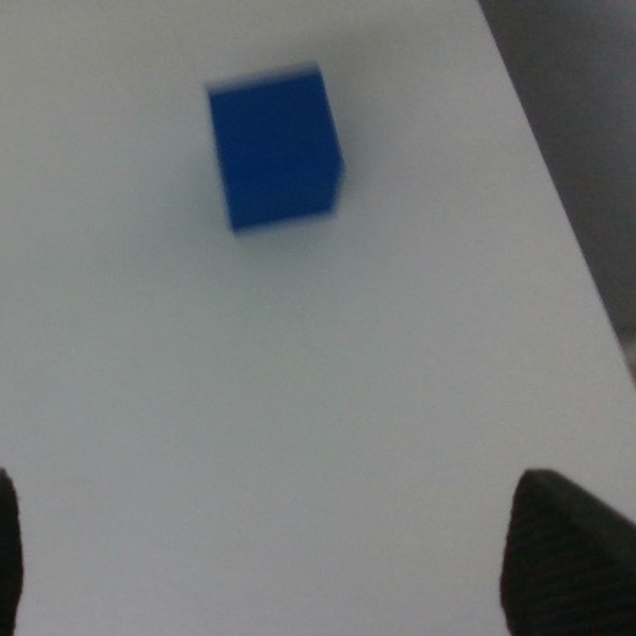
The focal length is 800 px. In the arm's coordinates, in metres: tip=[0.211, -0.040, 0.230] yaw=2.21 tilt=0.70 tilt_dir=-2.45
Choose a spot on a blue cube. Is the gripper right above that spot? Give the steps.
Blue cube: pixel (274, 126)
Spot straight below the gripper: (255, 587)
Offset right in the image ≈ 0.011 m
Offset up in the image ≈ 0.179 m
Image right, in the arm's axes = (cos(yaw), sin(yaw)) = (cos(2.21), sin(2.21)) = (-0.597, 0.803)
Image up, in the arm's axes = (-sin(yaw), cos(yaw)) = (-0.803, -0.597)
Move = offset right × image right + offset up × image up = 0.011 × (-0.597, 0.803) + 0.179 × (-0.803, -0.597) = (-0.150, -0.098) m
New position = tip + move = (0.211, -0.040) + (-0.150, -0.098) = (0.061, -0.138) m
Distance to move = √((-0.150)² + (-0.098)²) = 0.179 m
Lined up (within 0.02 m)? 0.179 ≥ 0.02, so no
